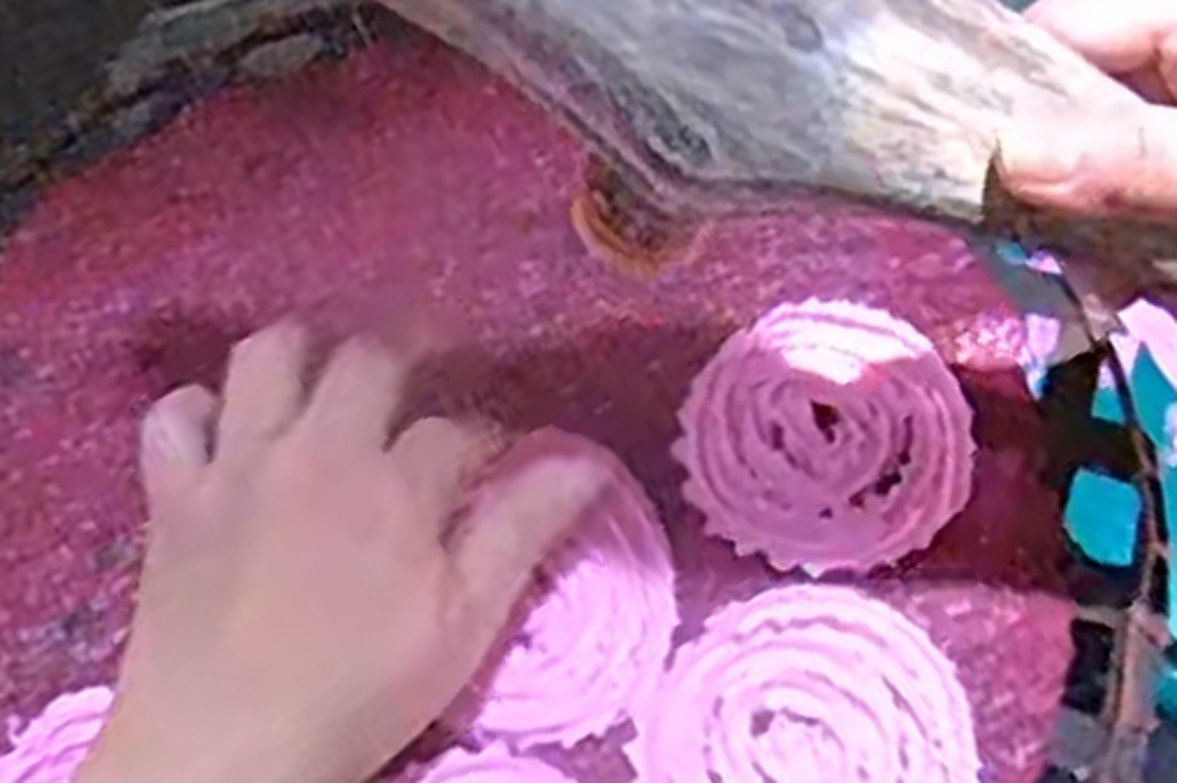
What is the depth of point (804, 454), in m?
0.46
